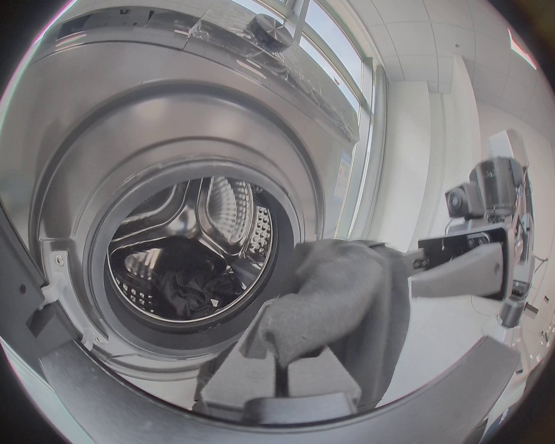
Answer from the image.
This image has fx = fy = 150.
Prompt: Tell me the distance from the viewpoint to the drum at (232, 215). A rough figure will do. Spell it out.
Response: Fifty-one centimetres.

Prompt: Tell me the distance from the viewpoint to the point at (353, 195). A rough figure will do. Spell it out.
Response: One hundred eighty-six centimetres.

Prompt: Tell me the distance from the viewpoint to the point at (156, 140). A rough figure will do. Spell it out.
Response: Ten centimetres.

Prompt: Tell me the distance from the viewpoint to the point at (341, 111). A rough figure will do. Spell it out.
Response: Twenty-four centimetres.

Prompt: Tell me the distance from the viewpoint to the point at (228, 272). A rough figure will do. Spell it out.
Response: Forty-six centimetres.

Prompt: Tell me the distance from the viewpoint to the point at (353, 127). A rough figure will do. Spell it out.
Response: Twenty-nine centimetres.

